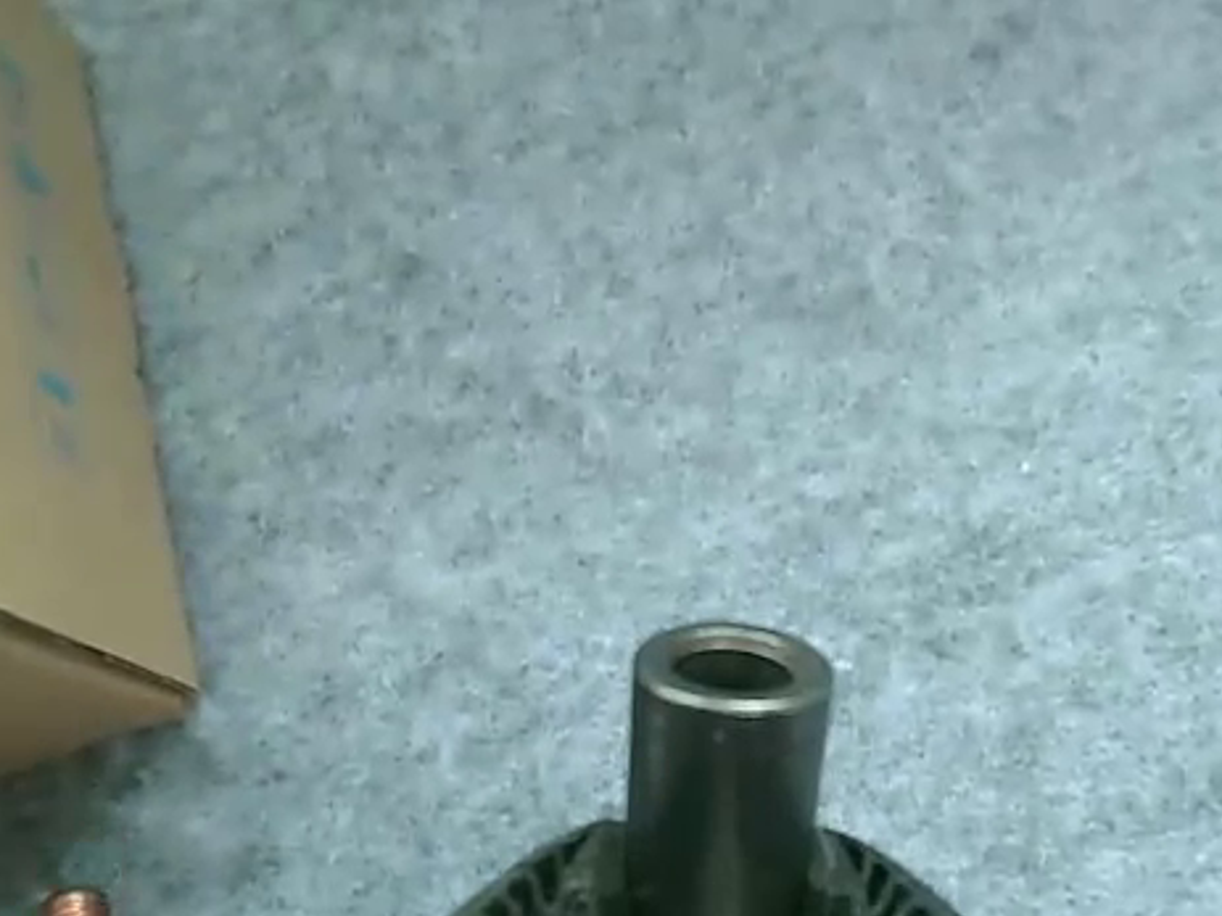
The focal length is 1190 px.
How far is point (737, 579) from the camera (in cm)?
19.8
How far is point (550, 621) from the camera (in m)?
0.200
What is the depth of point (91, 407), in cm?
19.7
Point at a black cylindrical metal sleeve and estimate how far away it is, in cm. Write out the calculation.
Position in the image: (729, 698)
Endpoints: (628, 818), (813, 828)
Size in pixels = sqrt((813 - 628)**2 + (828 - 818)**2) = 185 px
Actual size ~ 1.7 cm
Depth = focal length * actual size / size in pixels = 1190 * 1.7 / 185 = 10.9 cm
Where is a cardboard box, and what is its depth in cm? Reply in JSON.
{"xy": [48, 619], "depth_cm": 16.5}
